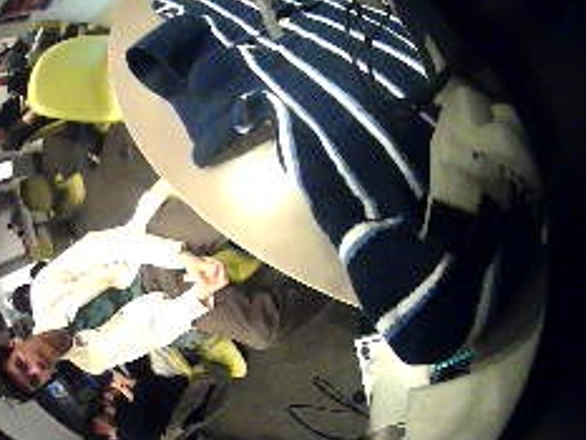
The camera depth at pixel 152,94 is one hundred ninety millimetres.
Pixel 99,129 appears at a camera distance of one thousand ninety-five millimetres.
Of pixel 257,373 and pixel 147,393, the one nearer the lens is pixel 147,393.
The photo places pixel 106,204 at a depth of one thousand two hundred seventy-nine millimetres.
